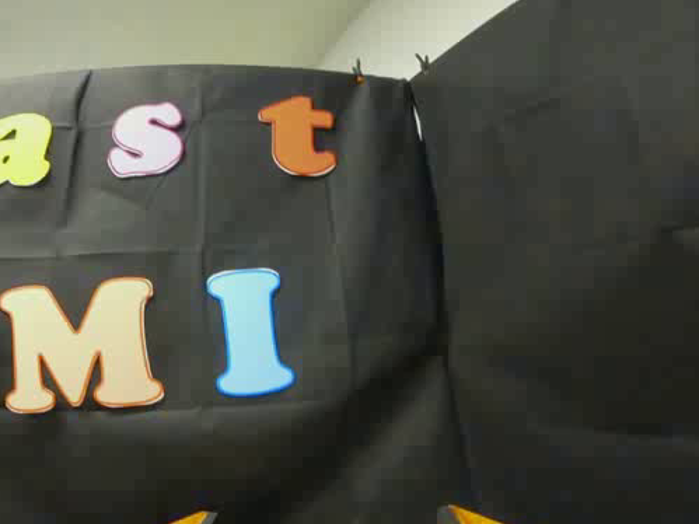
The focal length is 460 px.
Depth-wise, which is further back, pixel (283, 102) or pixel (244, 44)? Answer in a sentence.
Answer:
Of the pair pixel (283, 102) and pixel (244, 44), the one farther out is pixel (244, 44).
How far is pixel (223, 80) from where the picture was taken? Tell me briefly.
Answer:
Pixel (223, 80) appears at a camera distance of 118.2 cm.
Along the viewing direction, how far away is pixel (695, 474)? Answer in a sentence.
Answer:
From the viewpoint of this photo, pixel (695, 474) is 49.1 cm away.
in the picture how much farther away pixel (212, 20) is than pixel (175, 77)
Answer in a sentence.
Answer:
The distance from the camera to pixel (212, 20) minus the distance to pixel (175, 77) comes out to 120.2 cm.
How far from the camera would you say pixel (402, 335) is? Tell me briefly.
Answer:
From the lens, pixel (402, 335) is about 104.2 cm away.
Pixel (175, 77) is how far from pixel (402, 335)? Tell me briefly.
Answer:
The distance from pixel (402, 335) to pixel (175, 77) is 99.2 cm.
